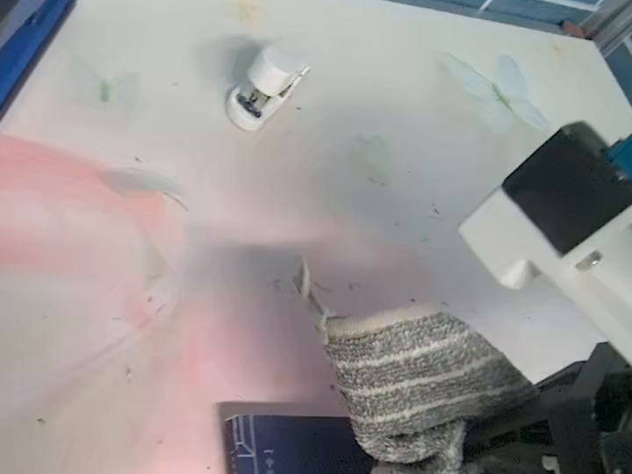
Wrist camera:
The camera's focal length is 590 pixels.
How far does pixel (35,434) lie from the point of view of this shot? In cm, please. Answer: About 22.4 centimeters.
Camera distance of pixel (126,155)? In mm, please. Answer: About 321 millimeters.
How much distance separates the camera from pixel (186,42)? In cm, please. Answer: About 39.0 centimeters.
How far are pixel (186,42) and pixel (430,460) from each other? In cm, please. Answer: About 28.2 centimeters.
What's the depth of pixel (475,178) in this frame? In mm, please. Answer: About 488 millimeters.
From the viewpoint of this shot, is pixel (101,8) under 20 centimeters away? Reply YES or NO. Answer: NO.
